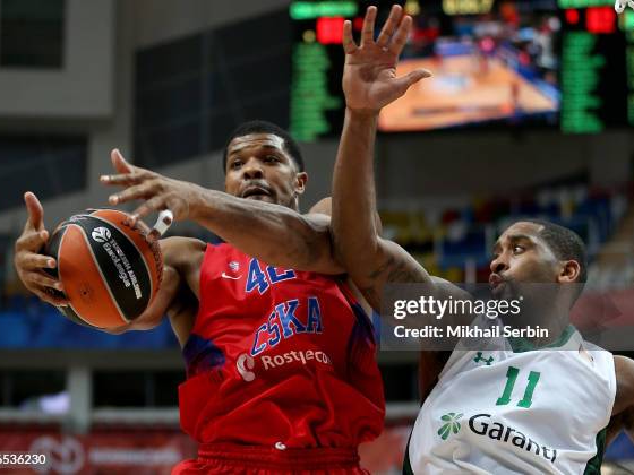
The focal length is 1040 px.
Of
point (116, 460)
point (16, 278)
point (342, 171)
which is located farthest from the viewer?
point (16, 278)

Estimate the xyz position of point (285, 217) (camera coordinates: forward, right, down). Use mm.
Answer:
(2811, -84, -54)

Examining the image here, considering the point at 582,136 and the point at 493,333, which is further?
the point at 582,136

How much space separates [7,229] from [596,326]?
39.6ft

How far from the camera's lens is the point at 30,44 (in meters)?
14.5

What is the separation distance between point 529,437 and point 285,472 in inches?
28.0

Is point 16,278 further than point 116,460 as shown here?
Yes

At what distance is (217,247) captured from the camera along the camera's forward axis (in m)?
3.38

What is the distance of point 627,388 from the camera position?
10.3 ft

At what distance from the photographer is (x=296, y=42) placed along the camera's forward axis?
35.2 feet

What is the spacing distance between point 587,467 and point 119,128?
1209cm

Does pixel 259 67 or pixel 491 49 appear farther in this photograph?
pixel 259 67

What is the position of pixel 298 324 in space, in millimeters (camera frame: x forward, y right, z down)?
(3107, -56, 259)

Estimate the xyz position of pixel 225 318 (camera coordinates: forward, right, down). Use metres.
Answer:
(3.20, -0.28, 0.25)

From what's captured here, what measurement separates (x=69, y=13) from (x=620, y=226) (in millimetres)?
7864

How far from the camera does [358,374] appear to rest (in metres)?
3.21

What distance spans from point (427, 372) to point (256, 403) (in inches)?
20.7

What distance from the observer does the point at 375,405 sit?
318 centimetres

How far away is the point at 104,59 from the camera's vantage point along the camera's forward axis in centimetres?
1418

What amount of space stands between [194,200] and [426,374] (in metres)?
1.04

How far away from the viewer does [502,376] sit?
2984mm

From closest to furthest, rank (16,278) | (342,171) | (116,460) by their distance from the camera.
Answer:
(342,171) < (116,460) < (16,278)

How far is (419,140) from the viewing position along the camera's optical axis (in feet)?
46.9
